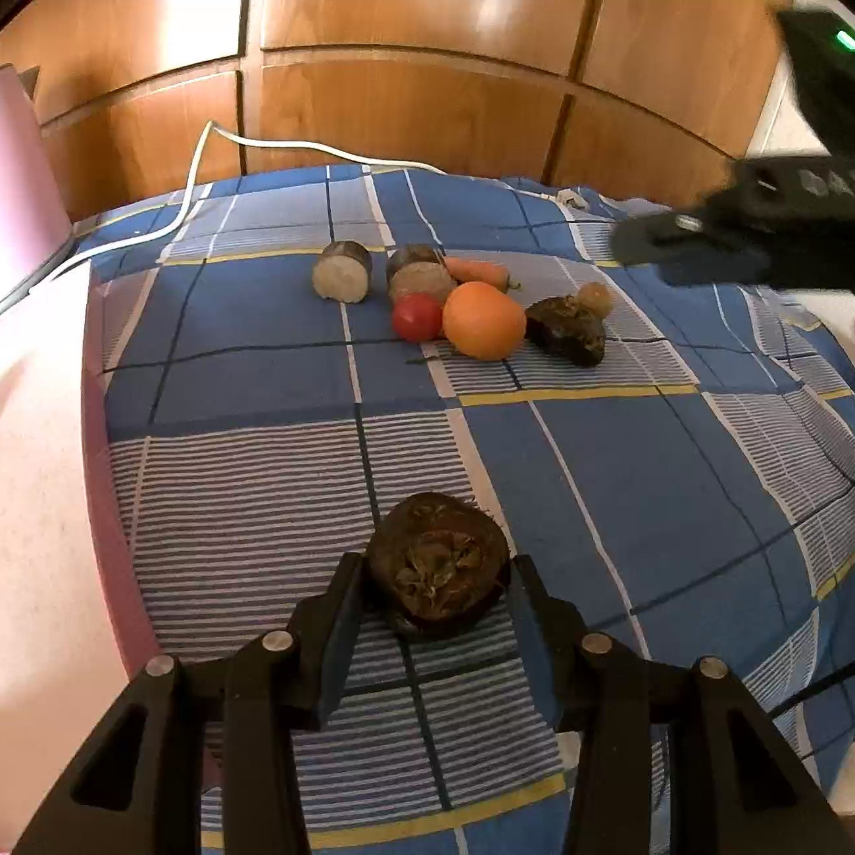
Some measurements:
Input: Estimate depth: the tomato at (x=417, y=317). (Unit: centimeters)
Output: It's 18.8 centimeters away.
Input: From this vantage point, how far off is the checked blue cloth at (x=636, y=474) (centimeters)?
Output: Roughly 16.6 centimeters from the viewpoint.
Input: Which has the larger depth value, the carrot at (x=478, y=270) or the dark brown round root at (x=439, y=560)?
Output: That's the carrot.
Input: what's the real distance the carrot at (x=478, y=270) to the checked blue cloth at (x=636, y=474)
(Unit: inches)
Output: It comes to 6.1 inches.
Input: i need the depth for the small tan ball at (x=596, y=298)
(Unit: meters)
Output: Roughly 0.227 meters.
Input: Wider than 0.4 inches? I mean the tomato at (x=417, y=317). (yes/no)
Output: Yes
